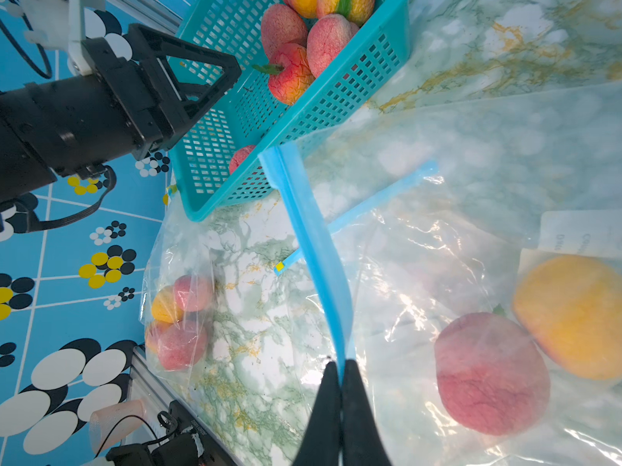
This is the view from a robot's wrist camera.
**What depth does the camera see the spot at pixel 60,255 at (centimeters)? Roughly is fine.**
54 cm

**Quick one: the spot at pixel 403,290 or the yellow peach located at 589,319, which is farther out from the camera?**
the spot at pixel 403,290

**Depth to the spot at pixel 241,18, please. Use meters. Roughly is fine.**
0.39 m

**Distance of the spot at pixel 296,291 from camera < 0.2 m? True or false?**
false

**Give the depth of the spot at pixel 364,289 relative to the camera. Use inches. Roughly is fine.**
12 in

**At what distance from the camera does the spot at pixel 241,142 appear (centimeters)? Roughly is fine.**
45 cm

